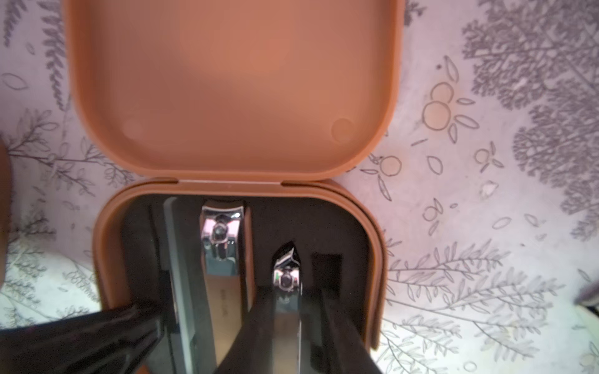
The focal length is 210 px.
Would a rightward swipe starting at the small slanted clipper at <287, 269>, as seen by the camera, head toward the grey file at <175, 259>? no
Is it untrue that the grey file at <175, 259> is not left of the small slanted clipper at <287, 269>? yes
